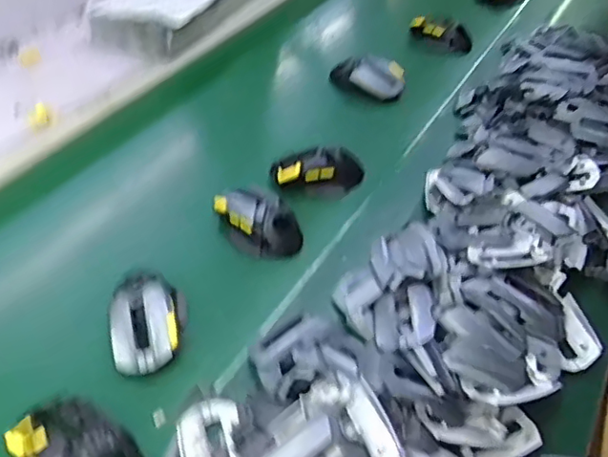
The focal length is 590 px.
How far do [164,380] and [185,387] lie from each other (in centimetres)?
4.4

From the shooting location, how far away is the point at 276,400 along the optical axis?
0.495 meters

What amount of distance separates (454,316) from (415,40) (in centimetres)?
65.6

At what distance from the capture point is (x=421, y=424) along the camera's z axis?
48.8cm

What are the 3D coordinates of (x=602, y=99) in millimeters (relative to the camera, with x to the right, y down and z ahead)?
(443, -190, 868)

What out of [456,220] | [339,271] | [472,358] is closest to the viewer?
[472,358]

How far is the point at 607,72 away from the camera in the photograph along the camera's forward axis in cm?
91.3

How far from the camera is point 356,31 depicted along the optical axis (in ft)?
5.415

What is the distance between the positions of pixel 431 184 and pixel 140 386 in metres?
0.723

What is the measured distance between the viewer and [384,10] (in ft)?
5.073

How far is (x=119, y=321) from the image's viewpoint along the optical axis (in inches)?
21.63

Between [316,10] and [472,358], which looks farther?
[316,10]

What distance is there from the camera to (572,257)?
621 mm

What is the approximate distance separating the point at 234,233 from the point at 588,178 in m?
0.440

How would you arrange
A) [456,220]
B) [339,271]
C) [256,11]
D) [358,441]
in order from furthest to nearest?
[256,11] > [456,220] > [339,271] > [358,441]

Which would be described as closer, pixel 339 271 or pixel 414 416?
pixel 414 416

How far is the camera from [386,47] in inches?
63.52

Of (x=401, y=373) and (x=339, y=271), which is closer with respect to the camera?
(x=401, y=373)

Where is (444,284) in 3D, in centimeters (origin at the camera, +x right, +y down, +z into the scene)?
(14.1, 5.6, 59.3)

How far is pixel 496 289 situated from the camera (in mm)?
568

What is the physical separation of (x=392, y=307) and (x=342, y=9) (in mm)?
1274

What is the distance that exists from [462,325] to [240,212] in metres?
0.273

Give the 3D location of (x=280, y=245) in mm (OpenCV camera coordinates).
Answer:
(-26, 18, 647)
